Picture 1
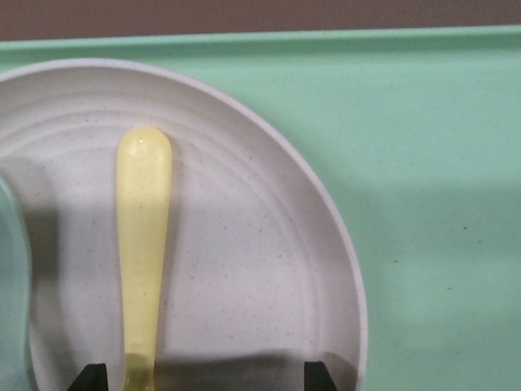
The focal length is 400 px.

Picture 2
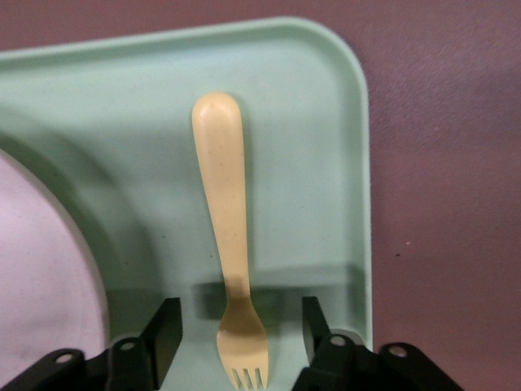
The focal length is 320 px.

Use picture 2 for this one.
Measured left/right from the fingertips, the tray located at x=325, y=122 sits 39 millimeters to the right.
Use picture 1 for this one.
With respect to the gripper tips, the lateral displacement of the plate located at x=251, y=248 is 19 millimeters to the right.
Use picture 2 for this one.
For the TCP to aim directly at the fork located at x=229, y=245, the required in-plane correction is 5 millimeters to the left and 39 millimeters up.
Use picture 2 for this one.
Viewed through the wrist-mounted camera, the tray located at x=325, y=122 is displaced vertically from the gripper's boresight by 95 millimeters up.
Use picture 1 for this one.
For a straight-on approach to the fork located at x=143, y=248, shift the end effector 24 millimeters to the left and 53 millimeters up.
